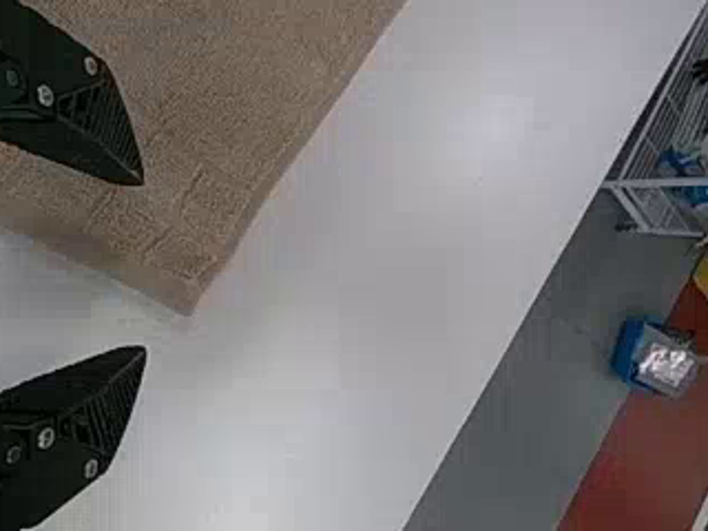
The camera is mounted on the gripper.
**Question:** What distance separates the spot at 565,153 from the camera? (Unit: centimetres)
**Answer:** 33.0

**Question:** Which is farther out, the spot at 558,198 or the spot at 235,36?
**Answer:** spot at 558,198

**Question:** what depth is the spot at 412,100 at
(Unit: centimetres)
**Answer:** 26.8

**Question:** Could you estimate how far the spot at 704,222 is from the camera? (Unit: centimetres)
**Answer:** 140.9

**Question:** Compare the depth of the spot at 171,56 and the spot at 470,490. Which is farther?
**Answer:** spot at 470,490

